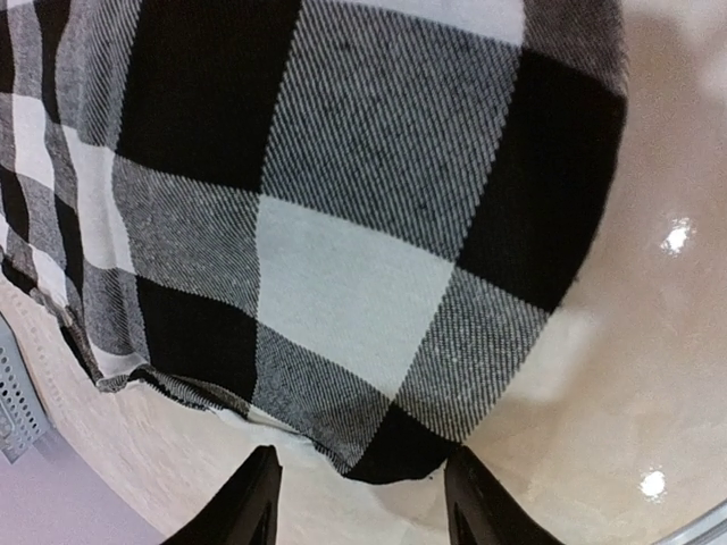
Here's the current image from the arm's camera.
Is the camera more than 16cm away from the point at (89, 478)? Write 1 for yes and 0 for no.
1

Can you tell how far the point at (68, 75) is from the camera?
The camera is 7.3cm from the point at (68, 75).

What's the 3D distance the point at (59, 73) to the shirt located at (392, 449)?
I'd say 14.0cm.

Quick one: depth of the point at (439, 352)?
It's 7.9cm away.

